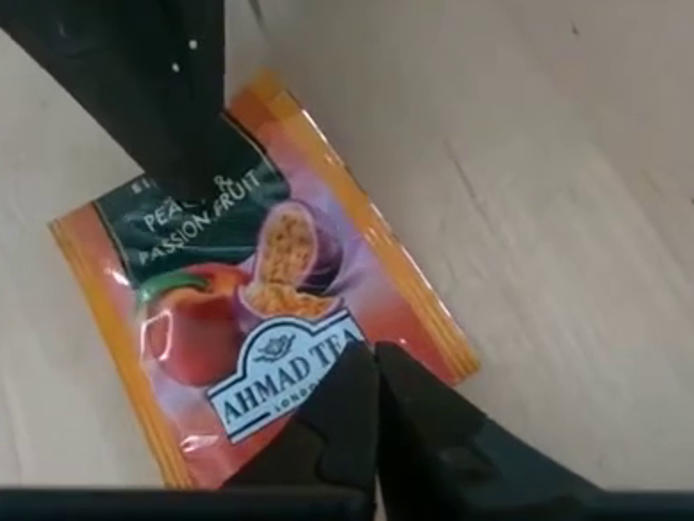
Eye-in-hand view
What distance is the spot at (578, 104) from the camera at? A rough figure will do. Tell me briefly. -> Looks like 12 centimeters.
Would the spot at (357, 455) be more than 4.8 centimeters from the camera in this shot? Write 1 for yes and 0 for no. -> 1
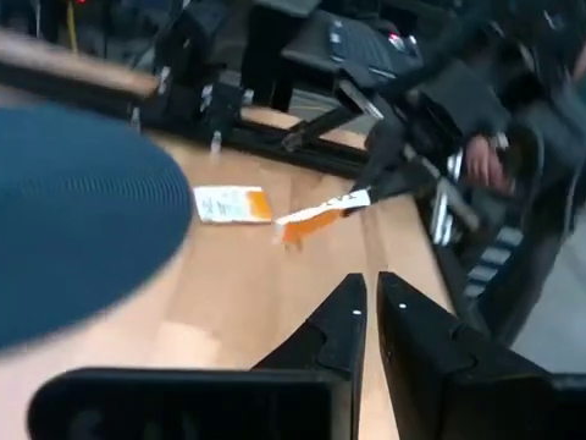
What distance is the spot at (267, 337) from the camera at? A rough figure will do. Tell me briefly. -> Looks like 33 centimeters.
Would the spot at (504, 252) be more than 100 centimeters from the camera in this shot? Write 1 for yes and 0 for no. -> 0
